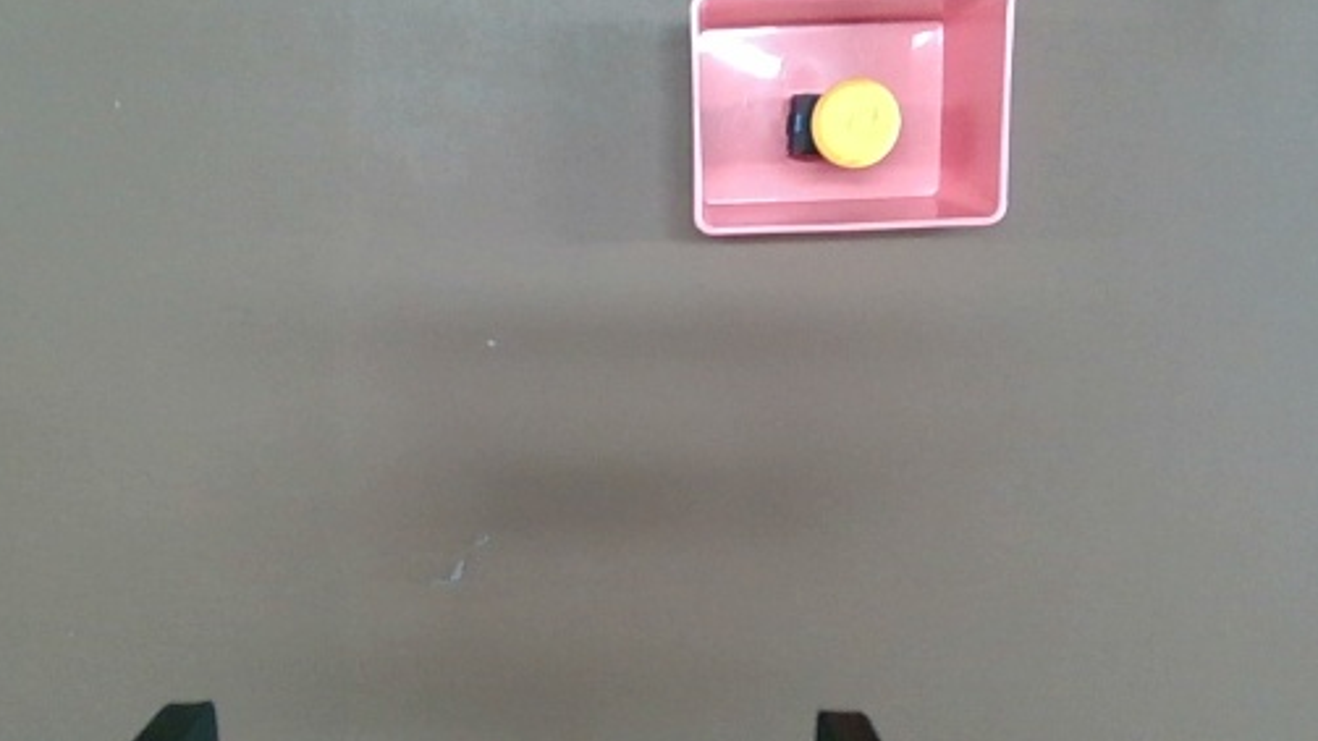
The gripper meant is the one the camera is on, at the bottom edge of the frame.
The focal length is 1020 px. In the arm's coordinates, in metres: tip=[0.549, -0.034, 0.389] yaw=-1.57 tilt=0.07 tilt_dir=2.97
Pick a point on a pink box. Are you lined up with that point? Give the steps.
Pink box: pixel (981, 103)
Spot straight below the gripper: (575, 344)
Offset right in the picture ≈ 0.197 m
Offset up in the picture ≈ 0.124 m
Picture right, in the arm's axes = (cos(yaw), sin(yaw)) = (cos(-1.57), sin(-1.57)) = (0.001, -1.000)
Picture up, in the arm's axes = (-sin(yaw), cos(yaw)) = (1.000, 0.001)
Move = offset right × picture right + offset up × picture up = 0.197 × (0.001, -1.000) + 0.124 × (1.000, 0.001) = (0.124, -0.197) m
Target = tip + move = (0.549, -0.034) + (0.124, -0.197) = (0.673, -0.231) m
Distance to move = √(0.124² + (-0.197)²) = 0.233 m
Lined up (within 0.02 m)? 0.233 ≥ 0.02, so no
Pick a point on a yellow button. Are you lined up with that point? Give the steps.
Yellow button: pixel (858, 124)
Spot straight below the gripper: (575, 344)
Offset right in the picture ≈ 0.128 m
Offset up in the picture ≈ 0.112 m
Picture right, in the arm's axes = (cos(yaw), sin(yaw)) = (cos(-1.57), sin(-1.57)) = (0.001, -1.000)
Picture up, in the arm's axes = (-sin(yaw), cos(yaw)) = (1.000, 0.001)
Move = offset right × picture right + offset up × picture up = 0.128 × (0.001, -1.000) + 0.112 × (1.000, 0.001) = (0.112, -0.128) m
Target = tip + move = (0.549, -0.034) + (0.112, -0.128) = (0.661, -0.162) m
Distance to move = √(0.112² + (-0.128)²) = 0.170 m
Lined up (within 0.02 m)? 0.170 ≥ 0.02, so no
